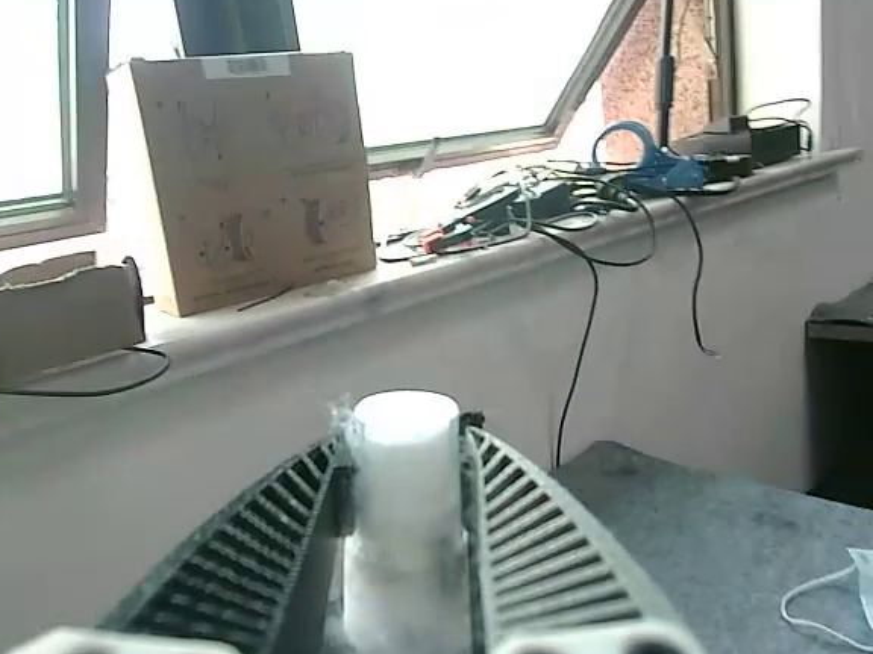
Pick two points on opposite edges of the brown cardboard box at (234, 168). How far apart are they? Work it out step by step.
Physical size ≈ 18.7 cm
Opposite edges: (225, 56), (246, 299)
Size in the image = sqrt((246 - 225)^2 + (299 - 56)^2) = 244 px
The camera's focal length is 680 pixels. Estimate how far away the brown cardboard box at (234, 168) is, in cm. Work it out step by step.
Distance from the camera = focal length * physical size / size in the image = 680 * 18.7 / 244 = 52.1 cm
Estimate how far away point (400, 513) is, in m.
0.127
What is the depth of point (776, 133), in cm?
107.6
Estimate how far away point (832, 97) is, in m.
1.166
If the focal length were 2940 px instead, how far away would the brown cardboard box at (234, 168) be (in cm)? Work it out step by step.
Distance from the camera = focal length * physical size / size in the image = 2940 * 18.7 / 244 = 225.3 cm
